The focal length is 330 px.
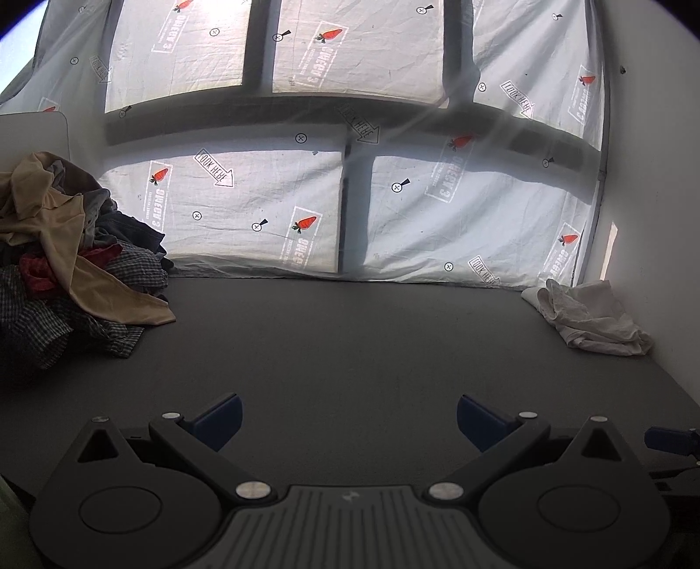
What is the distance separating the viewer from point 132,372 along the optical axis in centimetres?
48.6

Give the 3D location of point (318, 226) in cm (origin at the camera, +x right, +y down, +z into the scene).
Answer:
(-8.4, -25.3, 87.7)

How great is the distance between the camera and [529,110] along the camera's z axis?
698mm

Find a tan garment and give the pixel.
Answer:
[56, 227]

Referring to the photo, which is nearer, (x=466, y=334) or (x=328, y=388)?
(x=328, y=388)

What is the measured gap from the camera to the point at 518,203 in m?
0.844

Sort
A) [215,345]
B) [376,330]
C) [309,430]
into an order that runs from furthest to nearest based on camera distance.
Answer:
[376,330]
[215,345]
[309,430]

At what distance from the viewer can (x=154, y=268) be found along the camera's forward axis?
0.686 metres

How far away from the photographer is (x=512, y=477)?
2.36 inches

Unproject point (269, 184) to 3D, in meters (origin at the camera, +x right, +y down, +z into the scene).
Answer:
(-0.215, -0.364, 0.813)

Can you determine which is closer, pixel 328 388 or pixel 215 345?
pixel 328 388

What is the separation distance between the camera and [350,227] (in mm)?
871

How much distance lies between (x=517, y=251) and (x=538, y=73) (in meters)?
0.592

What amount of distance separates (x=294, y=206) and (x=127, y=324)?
52.6 centimetres

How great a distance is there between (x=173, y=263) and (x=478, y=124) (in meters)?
0.988

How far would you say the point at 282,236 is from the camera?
89.6 centimetres

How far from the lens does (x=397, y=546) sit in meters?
0.045

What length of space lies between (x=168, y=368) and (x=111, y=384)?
0.114 m
